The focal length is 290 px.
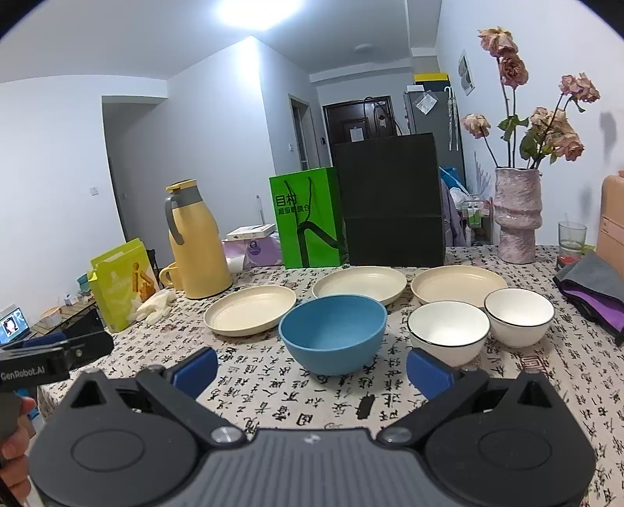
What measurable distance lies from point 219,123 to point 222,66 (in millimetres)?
758

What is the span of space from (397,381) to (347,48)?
4.549m

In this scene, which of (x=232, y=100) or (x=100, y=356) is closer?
(x=100, y=356)

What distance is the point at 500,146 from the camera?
1482 mm

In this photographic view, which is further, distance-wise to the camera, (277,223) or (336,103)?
(336,103)

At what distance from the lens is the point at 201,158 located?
10.475 ft

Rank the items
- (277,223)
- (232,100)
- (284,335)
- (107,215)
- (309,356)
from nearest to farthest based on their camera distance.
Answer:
(309,356) < (284,335) < (277,223) < (107,215) < (232,100)

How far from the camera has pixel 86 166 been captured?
210.0cm

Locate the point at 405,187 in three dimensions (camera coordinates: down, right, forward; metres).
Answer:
(-0.232, 0.228, 0.661)

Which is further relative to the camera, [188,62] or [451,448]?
[188,62]

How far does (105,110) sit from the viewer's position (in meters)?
2.820

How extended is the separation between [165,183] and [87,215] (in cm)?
149.1

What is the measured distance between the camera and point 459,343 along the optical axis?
38.4cm

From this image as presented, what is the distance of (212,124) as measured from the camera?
9.792 feet

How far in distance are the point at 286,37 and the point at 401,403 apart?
3982mm

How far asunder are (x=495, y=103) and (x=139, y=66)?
368.0cm

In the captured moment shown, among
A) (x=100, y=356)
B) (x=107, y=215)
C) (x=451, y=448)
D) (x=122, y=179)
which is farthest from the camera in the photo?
(x=122, y=179)

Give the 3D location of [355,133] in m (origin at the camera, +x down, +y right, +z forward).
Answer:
(-2.672, 0.759, 4.714)

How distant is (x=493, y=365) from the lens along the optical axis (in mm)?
343

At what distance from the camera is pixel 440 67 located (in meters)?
2.723

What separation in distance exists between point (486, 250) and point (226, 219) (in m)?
3.190

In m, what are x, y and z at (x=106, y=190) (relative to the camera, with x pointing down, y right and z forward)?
(-0.971, -2.196, 2.400)

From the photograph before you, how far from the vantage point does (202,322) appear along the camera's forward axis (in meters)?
0.632
